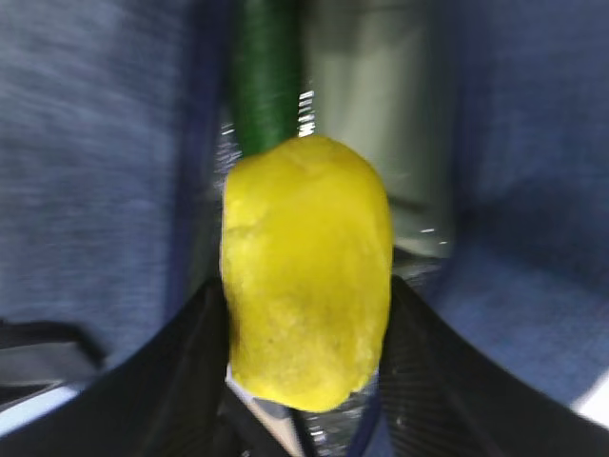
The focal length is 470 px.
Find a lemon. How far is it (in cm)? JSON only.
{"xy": [306, 270], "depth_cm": 9.5}
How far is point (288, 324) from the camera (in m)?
0.097
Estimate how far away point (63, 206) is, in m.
0.130
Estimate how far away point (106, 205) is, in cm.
13.4
